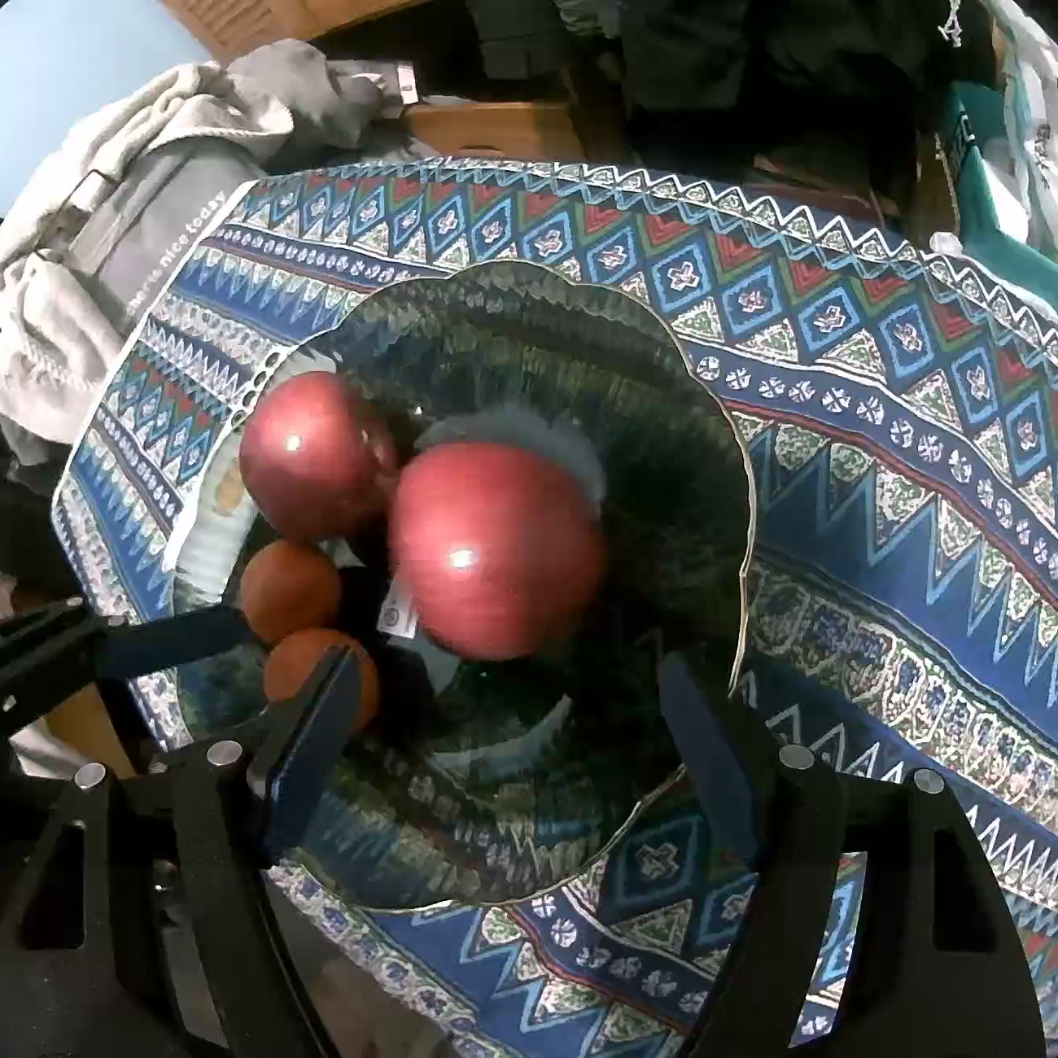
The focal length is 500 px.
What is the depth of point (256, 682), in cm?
21.9
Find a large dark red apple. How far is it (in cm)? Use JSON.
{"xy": [496, 541], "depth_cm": 12.9}
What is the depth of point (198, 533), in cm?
21.8
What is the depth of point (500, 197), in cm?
24.0
